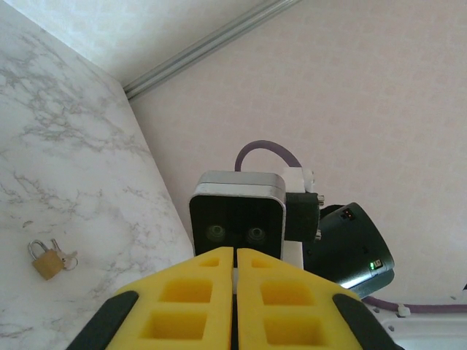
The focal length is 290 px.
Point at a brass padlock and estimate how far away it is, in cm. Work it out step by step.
Position in the image: (47, 264)
Endpoints: (31, 242), (57, 273)
Apparent span = sqrt((57 - 31)^2 + (273 - 242)^2) = 40 px
True span ≈ 4.4 cm
Depth = focal length * true span / apparent span = 290 * 4.4 / 40 = 31.9 cm
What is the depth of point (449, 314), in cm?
27.0
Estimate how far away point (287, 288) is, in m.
0.071
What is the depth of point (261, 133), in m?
0.748
